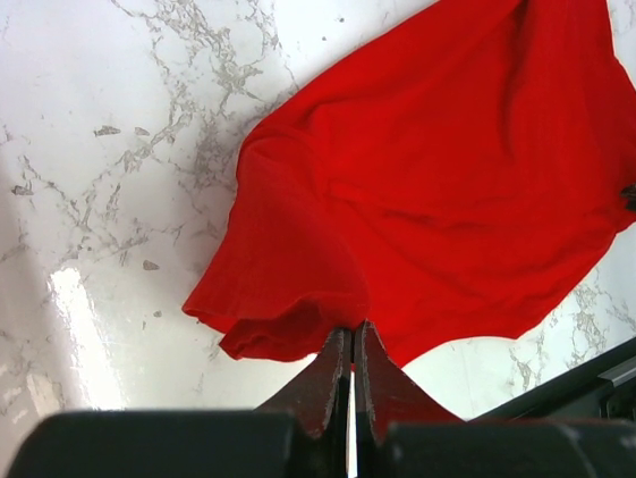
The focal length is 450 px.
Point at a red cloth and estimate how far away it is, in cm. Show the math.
Pixel: (427, 193)
Edges: (339, 64), (503, 336)
Span in pixels = sqrt((503 - 339)**2 + (336 - 64)**2) = 318 px
Physical span ~ 28.8 cm
Distance = focal length * physical span / span in pixels = 450 * 28.8 / 318 = 40.8 cm
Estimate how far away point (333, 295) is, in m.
0.155
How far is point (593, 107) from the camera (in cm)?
45.8
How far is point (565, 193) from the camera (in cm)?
45.4
